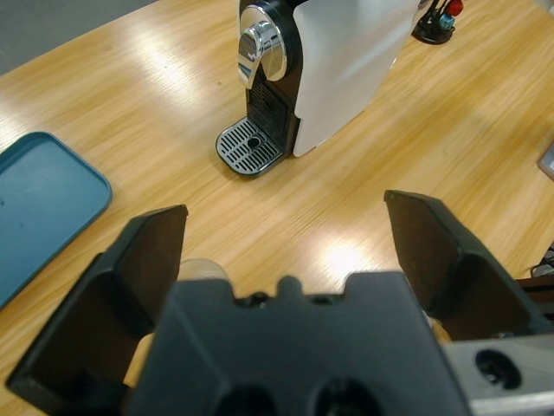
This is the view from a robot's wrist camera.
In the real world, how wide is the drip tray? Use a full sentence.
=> Edge to edge, the drip tray spans 8.7 cm.
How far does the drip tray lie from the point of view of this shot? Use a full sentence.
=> The drip tray appears at a camera distance of 37.8 cm.
